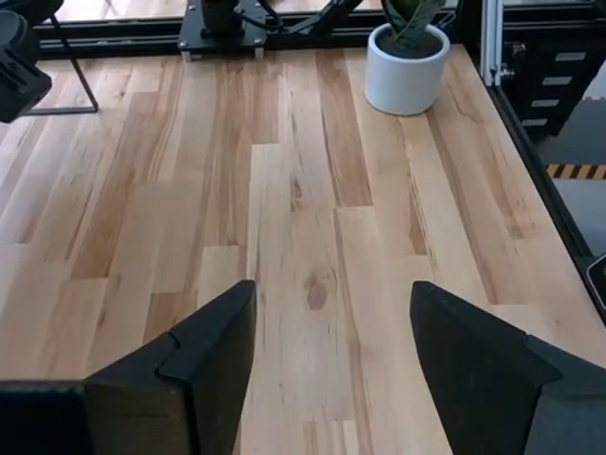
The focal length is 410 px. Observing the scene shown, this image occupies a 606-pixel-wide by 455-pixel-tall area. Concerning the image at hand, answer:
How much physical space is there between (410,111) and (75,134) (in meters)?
0.42

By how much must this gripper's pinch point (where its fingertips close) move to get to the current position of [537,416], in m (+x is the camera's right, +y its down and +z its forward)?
(0.024, 0.008, -0.051)

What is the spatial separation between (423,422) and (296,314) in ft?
0.44

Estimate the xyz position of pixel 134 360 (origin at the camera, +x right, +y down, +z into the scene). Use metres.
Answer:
(-0.026, 0.021, 0.063)

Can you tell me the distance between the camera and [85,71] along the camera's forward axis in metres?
0.59

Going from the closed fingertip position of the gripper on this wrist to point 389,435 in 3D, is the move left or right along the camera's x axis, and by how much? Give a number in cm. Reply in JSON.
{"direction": "right", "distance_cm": 5.5}

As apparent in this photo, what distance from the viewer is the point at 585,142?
1731 millimetres

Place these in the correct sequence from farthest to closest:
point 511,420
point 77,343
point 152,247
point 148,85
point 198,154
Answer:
point 148,85 → point 198,154 → point 152,247 → point 77,343 → point 511,420

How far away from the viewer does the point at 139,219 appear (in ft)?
1.41

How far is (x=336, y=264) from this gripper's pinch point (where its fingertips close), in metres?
0.29

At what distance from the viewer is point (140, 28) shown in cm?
62.4

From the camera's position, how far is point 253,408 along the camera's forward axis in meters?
0.32

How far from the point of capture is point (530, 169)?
46.5 centimetres

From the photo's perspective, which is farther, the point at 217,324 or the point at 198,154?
the point at 198,154

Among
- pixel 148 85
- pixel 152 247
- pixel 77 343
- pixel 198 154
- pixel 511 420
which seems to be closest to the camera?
pixel 511 420

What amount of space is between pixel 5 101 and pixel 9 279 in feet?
0.58

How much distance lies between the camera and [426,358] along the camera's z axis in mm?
95

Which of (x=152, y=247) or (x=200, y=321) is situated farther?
(x=152, y=247)

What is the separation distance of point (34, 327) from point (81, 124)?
0.913ft

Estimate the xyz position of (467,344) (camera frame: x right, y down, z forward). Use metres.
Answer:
(0.031, 0.022, 0.077)

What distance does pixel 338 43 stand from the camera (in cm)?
61.3

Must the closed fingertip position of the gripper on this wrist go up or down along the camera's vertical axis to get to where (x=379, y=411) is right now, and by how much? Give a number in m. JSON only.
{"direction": "down", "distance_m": 0.123}

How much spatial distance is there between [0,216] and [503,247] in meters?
0.52

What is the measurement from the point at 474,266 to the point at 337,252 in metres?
0.13

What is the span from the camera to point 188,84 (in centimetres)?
57.0

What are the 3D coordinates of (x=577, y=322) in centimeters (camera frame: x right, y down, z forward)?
(24.2, 8.4, 35.6)
